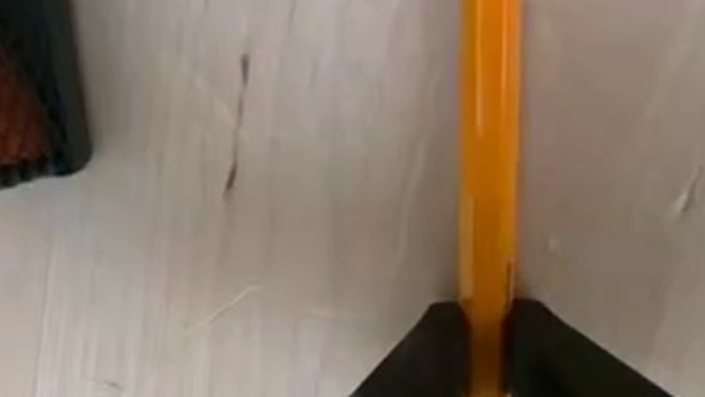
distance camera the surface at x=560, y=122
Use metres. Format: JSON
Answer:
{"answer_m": 0.086}
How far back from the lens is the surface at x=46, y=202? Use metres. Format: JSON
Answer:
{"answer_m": 0.101}
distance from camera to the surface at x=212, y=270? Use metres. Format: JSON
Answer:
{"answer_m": 0.099}
